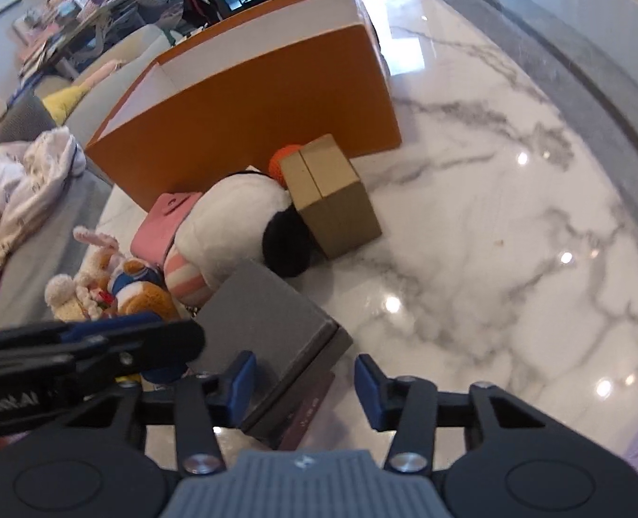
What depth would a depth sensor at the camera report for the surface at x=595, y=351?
15.8 cm
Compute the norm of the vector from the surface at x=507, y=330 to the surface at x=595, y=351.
6.2 cm
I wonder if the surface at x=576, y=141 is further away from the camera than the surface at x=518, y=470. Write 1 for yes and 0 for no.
1
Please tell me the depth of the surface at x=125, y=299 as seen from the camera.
23.4 cm
